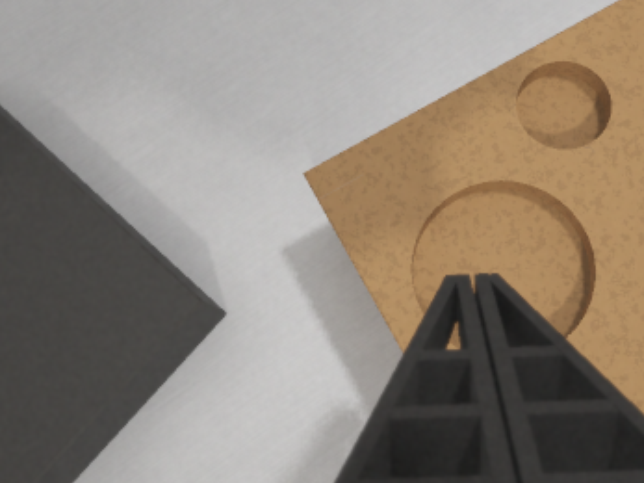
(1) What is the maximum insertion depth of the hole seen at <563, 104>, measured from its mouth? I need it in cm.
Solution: 0.7
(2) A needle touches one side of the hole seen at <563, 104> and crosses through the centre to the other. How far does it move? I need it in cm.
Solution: 2.2
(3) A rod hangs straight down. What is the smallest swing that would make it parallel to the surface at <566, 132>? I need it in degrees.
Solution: 90
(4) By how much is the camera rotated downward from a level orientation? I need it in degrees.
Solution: 74
